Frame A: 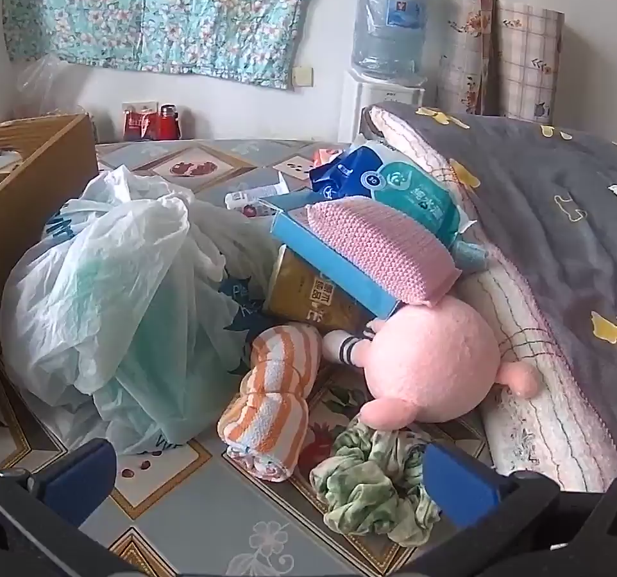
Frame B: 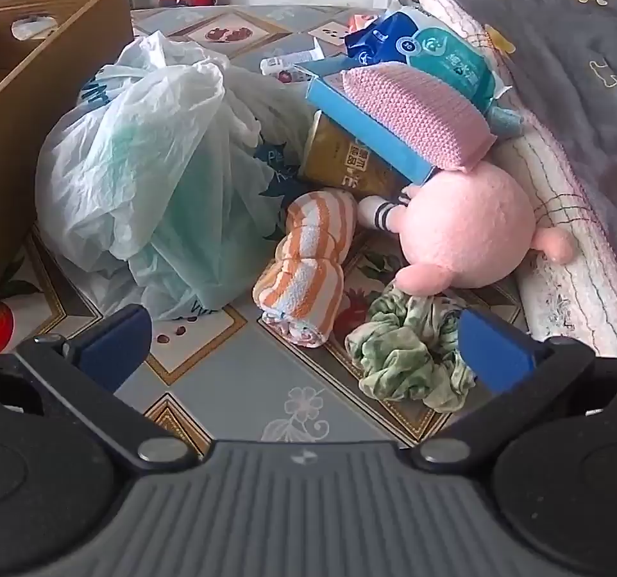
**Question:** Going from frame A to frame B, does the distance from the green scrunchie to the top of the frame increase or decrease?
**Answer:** decrease

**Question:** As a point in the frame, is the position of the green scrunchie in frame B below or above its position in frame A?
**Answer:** above

